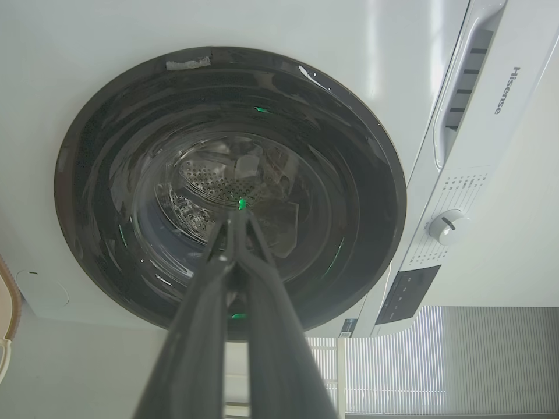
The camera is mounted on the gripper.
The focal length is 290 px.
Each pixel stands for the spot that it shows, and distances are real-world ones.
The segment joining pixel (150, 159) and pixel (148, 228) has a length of 138 mm.
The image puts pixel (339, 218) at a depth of 427 mm.
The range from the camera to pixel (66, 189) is 365 mm.
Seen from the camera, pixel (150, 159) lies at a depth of 374 mm.
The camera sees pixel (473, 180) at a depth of 454 mm.
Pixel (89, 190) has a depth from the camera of 374 mm.
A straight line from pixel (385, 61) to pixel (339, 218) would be 207 mm long.
